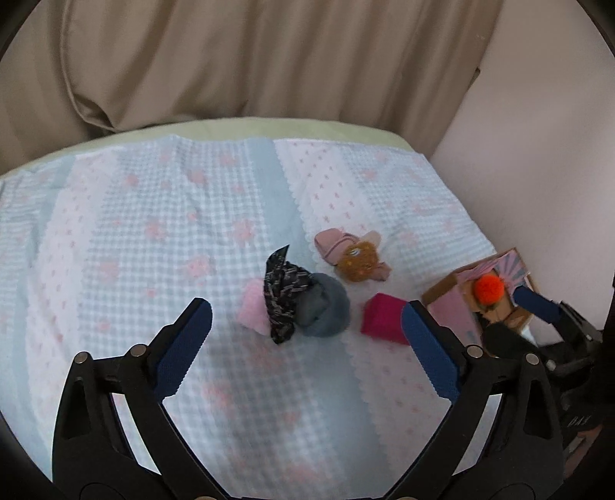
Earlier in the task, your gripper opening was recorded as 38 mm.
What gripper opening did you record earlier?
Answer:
The gripper opening was recorded as 38 mm.
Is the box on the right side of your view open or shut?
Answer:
The box is open.
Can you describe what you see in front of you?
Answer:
Several small soft items lie on a patterned bed between the gripper's fingers, with an open box to the right and curtains behind.
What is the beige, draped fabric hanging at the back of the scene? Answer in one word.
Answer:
Curtain
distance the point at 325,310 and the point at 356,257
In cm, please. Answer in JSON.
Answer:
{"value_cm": 12.8}
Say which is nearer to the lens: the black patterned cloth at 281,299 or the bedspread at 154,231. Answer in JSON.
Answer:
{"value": "black patterned cloth"}
